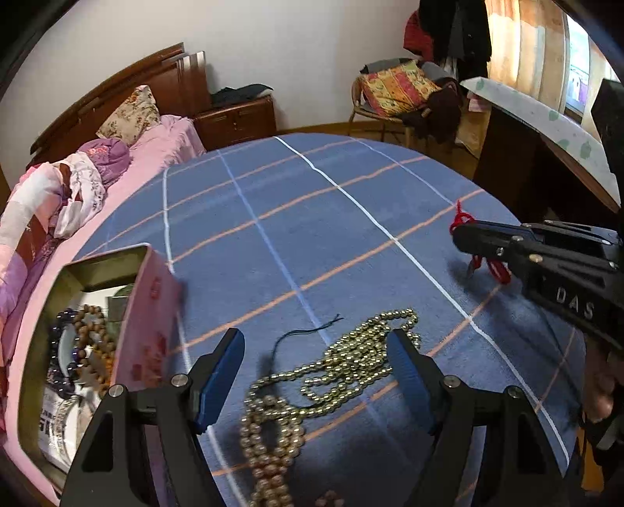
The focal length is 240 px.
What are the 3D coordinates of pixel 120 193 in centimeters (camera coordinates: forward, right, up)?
(64.7, -72.8, 28.6)

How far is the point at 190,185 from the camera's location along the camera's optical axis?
26.8 centimetres

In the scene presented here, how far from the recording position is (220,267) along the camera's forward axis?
18.8cm

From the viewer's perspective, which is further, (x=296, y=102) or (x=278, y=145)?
(x=296, y=102)

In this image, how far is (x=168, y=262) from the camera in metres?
0.195

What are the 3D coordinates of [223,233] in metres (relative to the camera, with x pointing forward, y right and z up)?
(0.211, -0.085, 0.033)

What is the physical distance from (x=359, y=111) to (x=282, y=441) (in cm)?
137.3

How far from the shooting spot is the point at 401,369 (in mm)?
92

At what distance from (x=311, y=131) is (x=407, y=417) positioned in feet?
7.062

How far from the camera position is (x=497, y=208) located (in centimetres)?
20.7

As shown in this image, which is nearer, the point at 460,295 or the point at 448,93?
the point at 460,295

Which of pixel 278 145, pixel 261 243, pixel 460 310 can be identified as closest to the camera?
pixel 460 310

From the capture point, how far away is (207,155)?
1.045 feet

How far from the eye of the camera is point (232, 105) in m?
1.254

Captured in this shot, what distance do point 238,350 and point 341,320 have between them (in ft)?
0.239

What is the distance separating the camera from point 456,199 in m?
0.219

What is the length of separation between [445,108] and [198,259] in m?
1.272

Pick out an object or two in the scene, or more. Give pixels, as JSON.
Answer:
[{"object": "tin", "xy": [98, 351]}]
